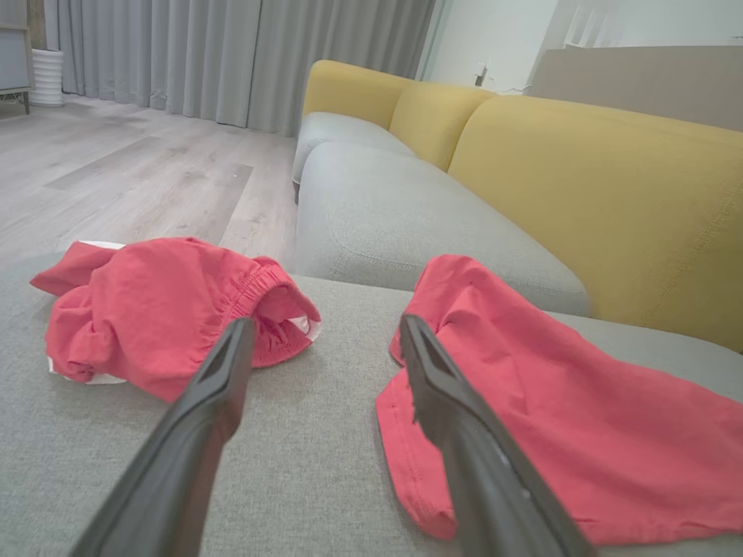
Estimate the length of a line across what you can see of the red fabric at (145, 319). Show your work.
Actual size: about 18.6 cm
Edges: (49, 324), (317, 312)
Size in the image = sqrt((317 - 49)^2 + (324 - 312)^2) = 268 px
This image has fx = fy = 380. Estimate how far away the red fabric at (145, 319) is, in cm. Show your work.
Depth = focal length * actual size / size in the image = 380 * 18.6 / 268 = 26.4 cm
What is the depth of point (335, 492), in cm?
22.5
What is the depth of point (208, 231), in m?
1.40
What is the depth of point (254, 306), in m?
0.27
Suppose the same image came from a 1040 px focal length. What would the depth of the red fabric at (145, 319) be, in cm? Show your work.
Depth = focal length * actual size / size in the image = 1040 * 18.6 / 268 = 72.2 cm
